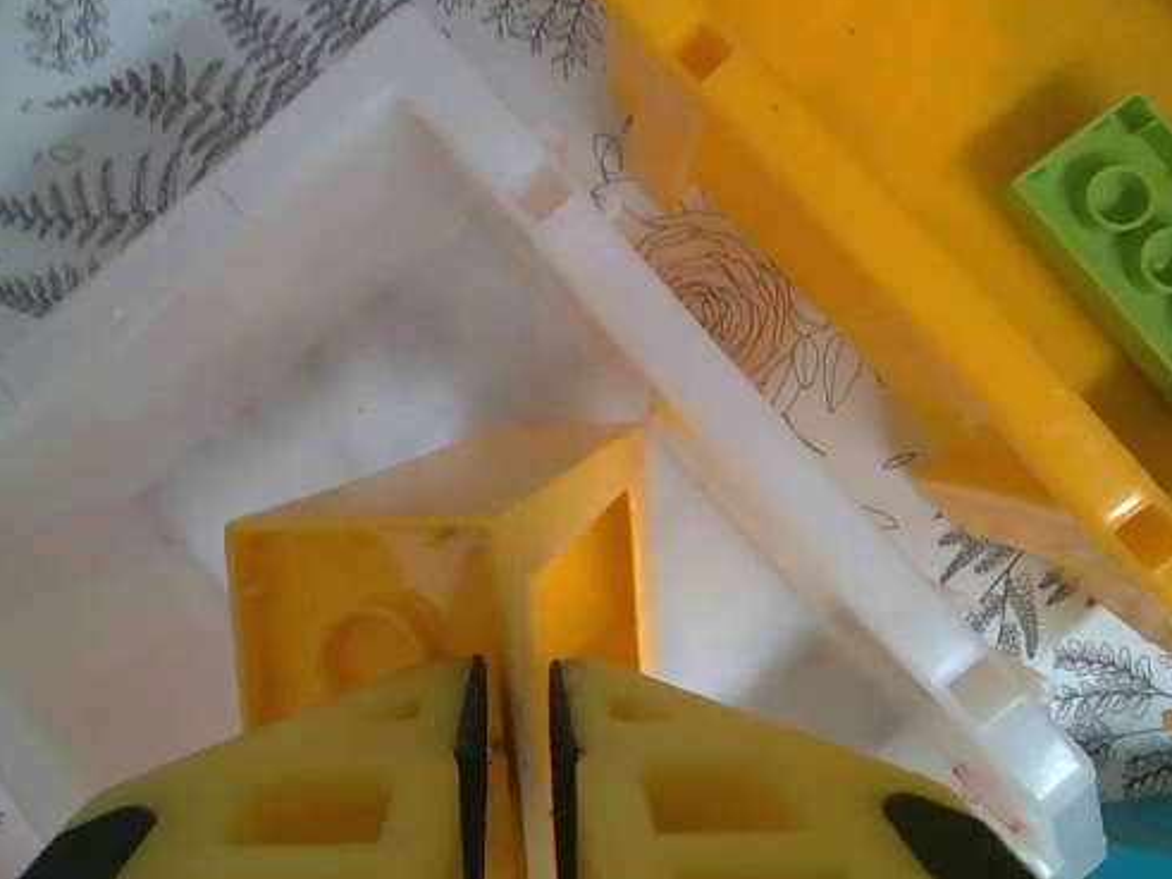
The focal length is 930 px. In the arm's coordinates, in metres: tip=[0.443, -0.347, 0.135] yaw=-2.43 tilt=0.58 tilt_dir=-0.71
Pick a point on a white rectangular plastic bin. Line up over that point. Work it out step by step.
White rectangular plastic bin: pixel (208, 388)
Where the gripper would land: (517, 705)
Gap right in the picture ≈ -0.068 m
Gap up in the picture ≈ 0.041 m
Picture right, in the arm's axes = (cos(yaw), sin(yaw)) = (cos(-2.43), sin(-2.43)) = (-0.757, -0.653)
Picture up, in the arm's axes = (-sin(yaw), cos(yaw)) = (0.653, -0.757)
Move = gap right × picture right + gap up × picture up = -0.068 × (-0.757, -0.653) + 0.041 × (0.653, -0.757) = (0.078, 0.013) m
Target = tip + move = (0.443, -0.347) + (0.078, 0.013) = (0.521, -0.334) m
Length of the move = √(0.078² + 0.013²) = 0.079 m
Lined up to begin with (within 0.02 m)? 0.079 ≥ 0.02, so no
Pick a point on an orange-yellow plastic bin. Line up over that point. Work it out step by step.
Orange-yellow plastic bin: pixel (853, 80)
Where the gripper would land: (517, 705)
Gap right in the picture ≈ 0.066 m
Gap up in the picture ≈ 0.108 m
Picture right, in the arm's axes = (cos(yaw), sin(yaw)) = (cos(-2.43), sin(-2.43)) = (-0.757, -0.653)
Picture up, in the arm's axes = (-sin(yaw), cos(yaw)) = (0.653, -0.757)
Move = gap right × picture right + gap up × picture up = 0.066 × (-0.757, -0.653) + 0.108 × (0.653, -0.757) = (0.021, -0.125) m
Target = tip + move = (0.443, -0.347) + (0.021, -0.125) = (0.464, -0.472) m
Length of the move = √(0.021² + (-0.125)²) = 0.127 m
Lined up to begin with (within 0.02 m)? 0.127 ≥ 0.02, so no
